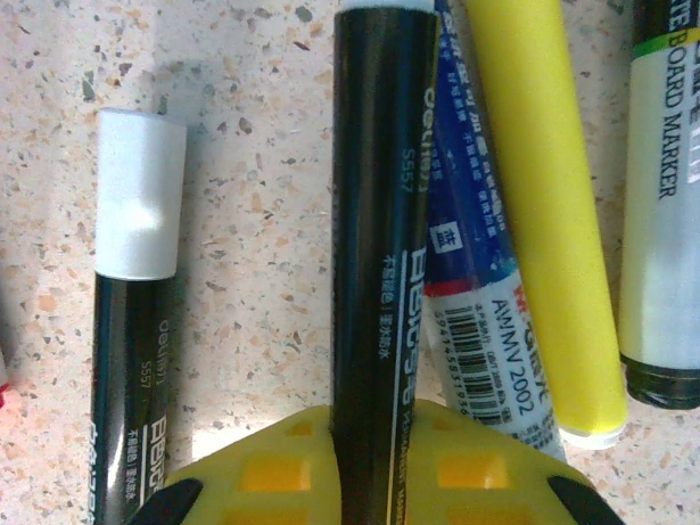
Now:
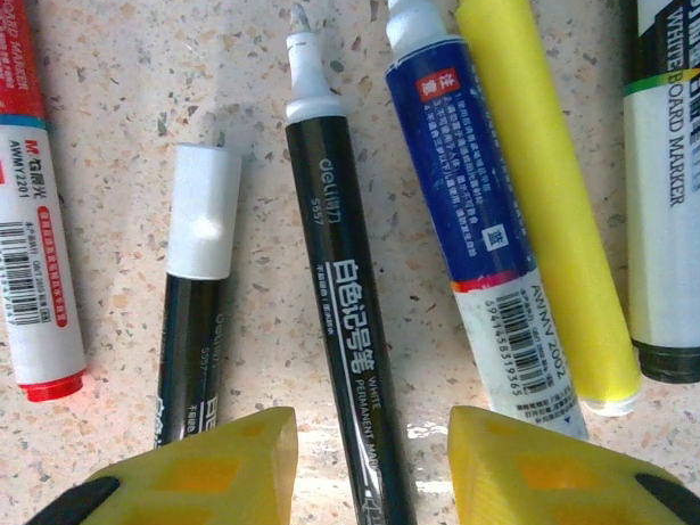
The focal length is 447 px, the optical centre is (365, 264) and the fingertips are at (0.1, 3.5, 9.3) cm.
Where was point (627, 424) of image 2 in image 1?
[615, 460]
